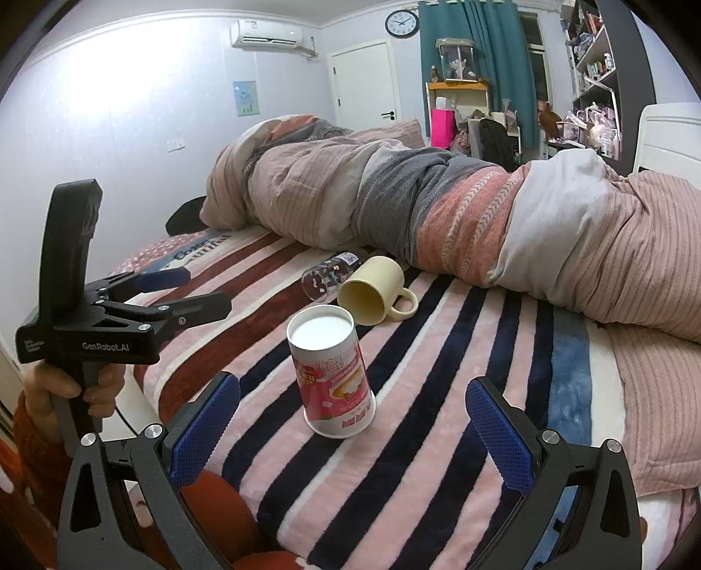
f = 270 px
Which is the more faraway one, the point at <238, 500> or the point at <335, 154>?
The point at <335, 154>.
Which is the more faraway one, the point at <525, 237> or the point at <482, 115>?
The point at <482, 115>.
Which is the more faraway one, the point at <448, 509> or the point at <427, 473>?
The point at <427, 473>.
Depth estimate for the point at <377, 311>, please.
Around 41.2 centimeters.
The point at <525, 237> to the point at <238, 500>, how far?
Around 46.1 centimeters.
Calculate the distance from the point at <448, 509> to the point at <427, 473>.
Around 4.4 centimeters.
